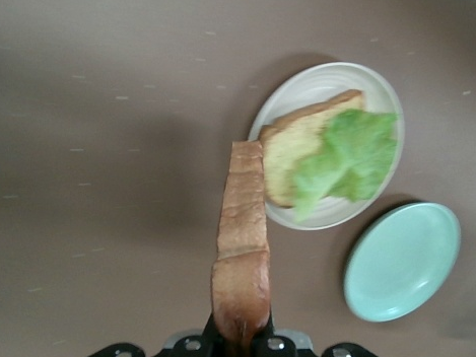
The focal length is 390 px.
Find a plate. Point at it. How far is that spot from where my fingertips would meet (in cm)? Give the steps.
Where the fingertips would meet: at (243, 314), depth ≈ 16.4 cm
Plate: at (403, 258), depth ≈ 60.0 cm
Ahead = object depth − fingertip depth = 60.0 − 16.4 = 43.6 cm
Right of the fingertips ≈ 21.7 cm
Down from the fingertips ≈ 7.9 cm
Straight-line distance = √(ahead² + right² + down²) = √(43.6² + 21.7² + 7.9²) = 49.3 cm
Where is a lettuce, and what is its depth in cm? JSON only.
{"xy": [349, 168], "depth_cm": 47.0}
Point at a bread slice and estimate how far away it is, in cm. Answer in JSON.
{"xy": [292, 138], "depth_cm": 42.3}
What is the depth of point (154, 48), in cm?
36.1
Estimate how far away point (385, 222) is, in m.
0.55
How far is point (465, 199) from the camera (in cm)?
62.1
